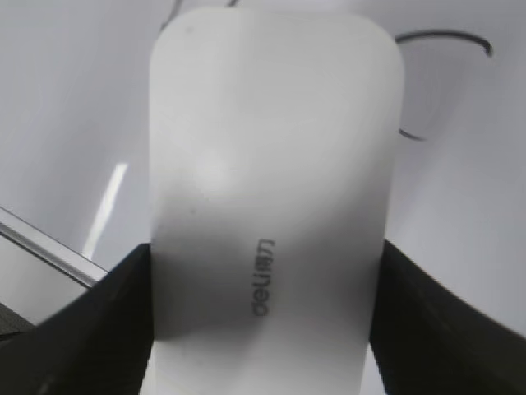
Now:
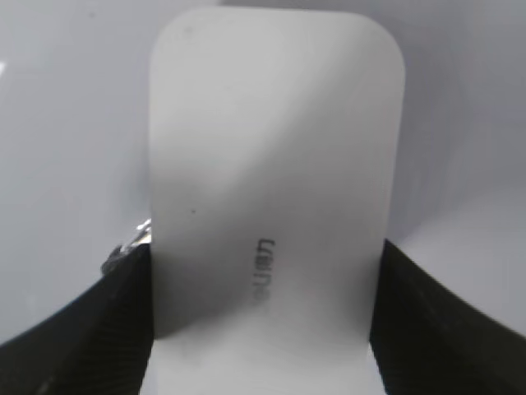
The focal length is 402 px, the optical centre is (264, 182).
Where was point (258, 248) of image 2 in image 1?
moved
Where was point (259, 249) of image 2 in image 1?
moved
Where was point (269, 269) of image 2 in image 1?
moved
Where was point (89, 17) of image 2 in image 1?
out of view
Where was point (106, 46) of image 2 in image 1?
out of view
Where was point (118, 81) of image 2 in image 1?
out of view
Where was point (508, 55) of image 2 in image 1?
out of view
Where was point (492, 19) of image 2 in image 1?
out of view
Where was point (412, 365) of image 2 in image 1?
on the gripper
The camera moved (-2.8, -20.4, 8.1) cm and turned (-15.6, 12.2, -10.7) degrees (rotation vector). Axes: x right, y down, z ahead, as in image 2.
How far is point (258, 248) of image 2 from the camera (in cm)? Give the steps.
Same point in image 1: it moved, so can't triangulate
Depth by eye ≈ 10.7 cm
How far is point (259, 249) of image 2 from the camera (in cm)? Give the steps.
Same point in image 1: it moved, so can't triangulate
Depth by eye ≈ 10.7 cm
